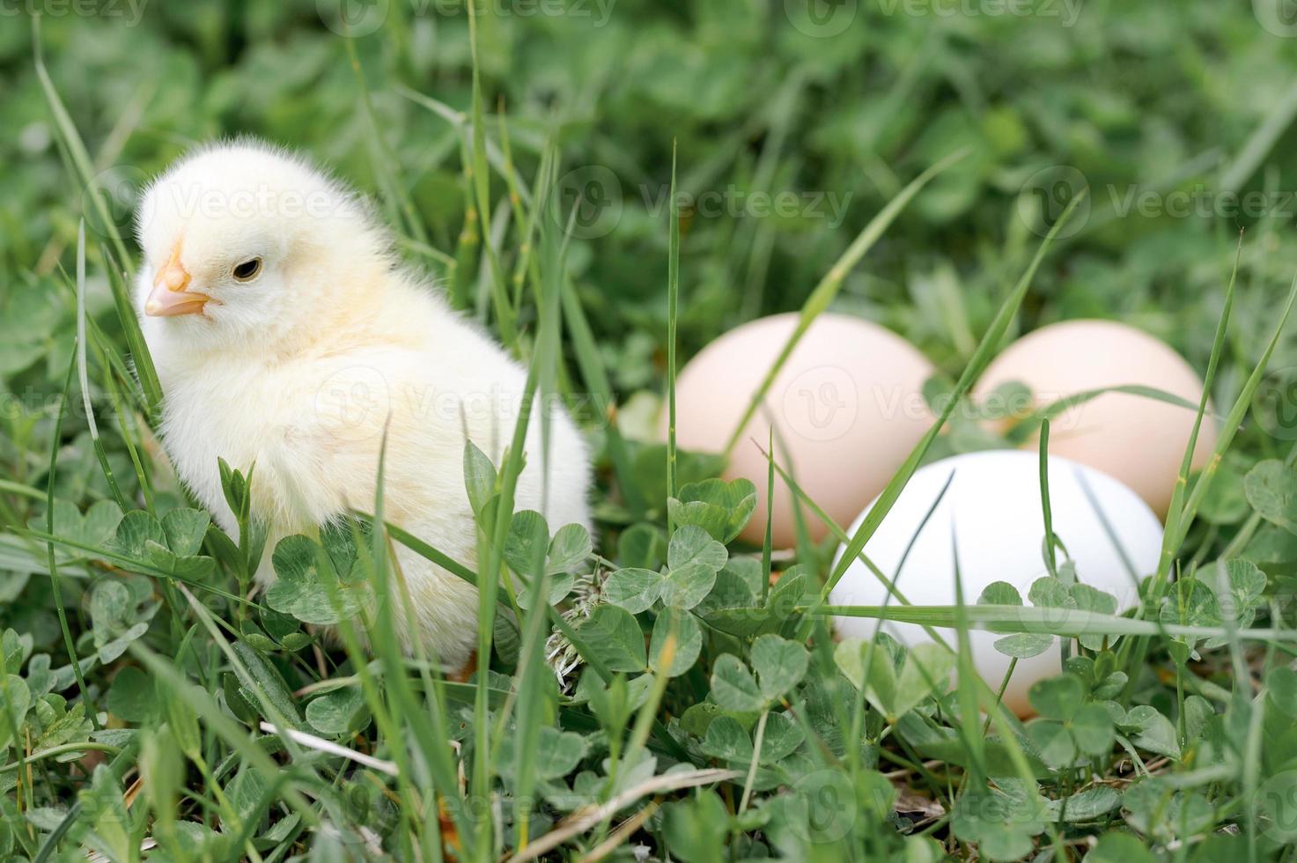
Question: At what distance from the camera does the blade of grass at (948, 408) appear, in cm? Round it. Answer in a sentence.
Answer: The blade of grass at (948, 408) is at a depth of 23 centimeters.

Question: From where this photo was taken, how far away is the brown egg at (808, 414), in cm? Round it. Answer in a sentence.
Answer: The range from the camera to the brown egg at (808, 414) is 29 centimeters.

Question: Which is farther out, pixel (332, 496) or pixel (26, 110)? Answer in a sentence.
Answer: Between pixel (332, 496) and pixel (26, 110), the greater distance from the camera belongs to pixel (26, 110).

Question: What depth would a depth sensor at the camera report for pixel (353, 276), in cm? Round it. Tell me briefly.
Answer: The image puts pixel (353, 276) at a depth of 26 centimeters.

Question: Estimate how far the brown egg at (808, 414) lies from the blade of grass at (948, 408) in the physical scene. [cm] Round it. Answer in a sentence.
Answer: The blade of grass at (948, 408) and the brown egg at (808, 414) sit about 6 centimeters from each other.

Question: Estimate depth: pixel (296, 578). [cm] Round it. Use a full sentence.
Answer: The distance from the camera to pixel (296, 578) comes out to 24 centimeters.

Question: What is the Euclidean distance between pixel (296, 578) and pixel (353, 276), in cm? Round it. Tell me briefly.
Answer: Straight-line distance, pixel (296, 578) to pixel (353, 276): 5 centimeters.

